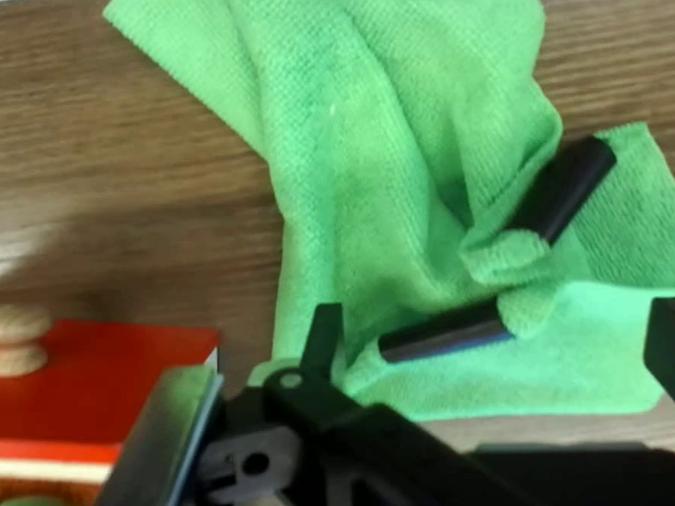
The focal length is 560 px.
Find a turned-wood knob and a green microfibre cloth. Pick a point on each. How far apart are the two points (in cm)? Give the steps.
Turned-wood knob: pixel (9, 326), depth ≈ 19.1 cm
Green microfibre cloth: pixel (366, 80), depth ≈ 20.2 cm
Difference across the image ≈ 14.9 cm
Depth difference = 20.2 − 19.1 = 1.1 cm
Total distance = √(difference across the image² + depth difference²) = √(14.9² + 1.1²) = 14.9 cm
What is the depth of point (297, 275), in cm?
22.1
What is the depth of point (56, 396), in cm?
18.5
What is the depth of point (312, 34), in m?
0.19
